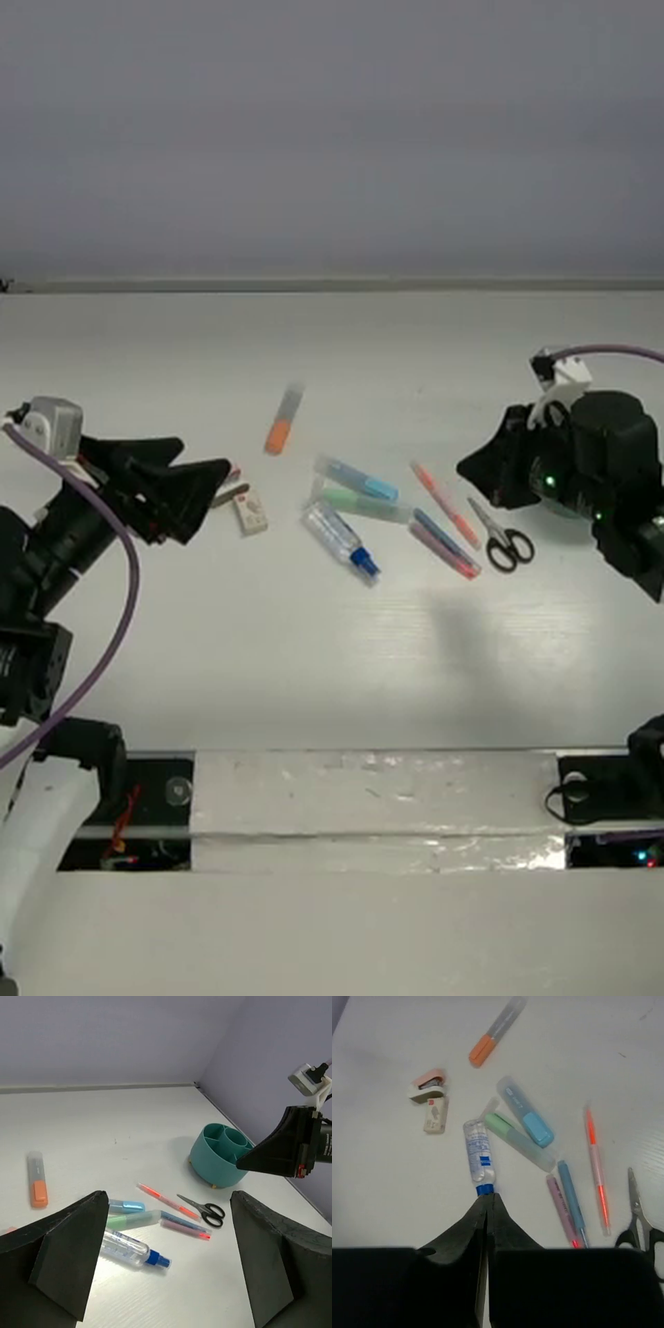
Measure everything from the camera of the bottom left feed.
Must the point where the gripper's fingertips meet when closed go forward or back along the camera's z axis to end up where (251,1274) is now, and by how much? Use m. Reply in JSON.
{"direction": "back", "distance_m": 0.041}

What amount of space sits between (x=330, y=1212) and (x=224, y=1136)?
0.467 metres

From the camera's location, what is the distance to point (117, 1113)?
70.7 centimetres

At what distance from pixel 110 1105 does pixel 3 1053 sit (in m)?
0.250

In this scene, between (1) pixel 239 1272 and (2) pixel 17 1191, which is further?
(1) pixel 239 1272

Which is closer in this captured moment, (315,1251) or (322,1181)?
(315,1251)

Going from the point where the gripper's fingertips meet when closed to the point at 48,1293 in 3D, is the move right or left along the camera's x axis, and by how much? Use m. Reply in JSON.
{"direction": "left", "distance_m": 0.038}

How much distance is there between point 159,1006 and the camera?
28.03 inches

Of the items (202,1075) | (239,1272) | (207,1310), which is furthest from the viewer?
(202,1075)

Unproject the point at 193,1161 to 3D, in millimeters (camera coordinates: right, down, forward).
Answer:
(66, -1, 650)

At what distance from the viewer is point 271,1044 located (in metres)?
0.825

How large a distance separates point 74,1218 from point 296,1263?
0.257ft

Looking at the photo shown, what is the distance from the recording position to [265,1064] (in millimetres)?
853

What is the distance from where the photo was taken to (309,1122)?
353 mm

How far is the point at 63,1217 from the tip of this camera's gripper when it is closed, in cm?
6.1

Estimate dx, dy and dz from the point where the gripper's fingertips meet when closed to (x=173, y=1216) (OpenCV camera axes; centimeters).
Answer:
(1.3, 8.9, 38.4)

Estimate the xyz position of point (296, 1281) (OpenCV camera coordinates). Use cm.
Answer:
(3.3, 3.0, 6.6)

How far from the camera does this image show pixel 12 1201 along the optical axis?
0.439m

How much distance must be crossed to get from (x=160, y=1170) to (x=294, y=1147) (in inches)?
12.73

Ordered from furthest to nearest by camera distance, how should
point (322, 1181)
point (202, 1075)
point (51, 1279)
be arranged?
point (202, 1075), point (322, 1181), point (51, 1279)

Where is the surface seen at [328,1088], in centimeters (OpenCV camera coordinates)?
(21.9, -9.8, 35.3)

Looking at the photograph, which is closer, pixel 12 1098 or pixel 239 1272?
pixel 239 1272

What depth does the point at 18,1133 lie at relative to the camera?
537mm

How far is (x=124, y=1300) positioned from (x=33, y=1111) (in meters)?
0.432

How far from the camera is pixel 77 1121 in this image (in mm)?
625

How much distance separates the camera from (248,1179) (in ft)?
2.414

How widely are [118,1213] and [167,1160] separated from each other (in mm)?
207
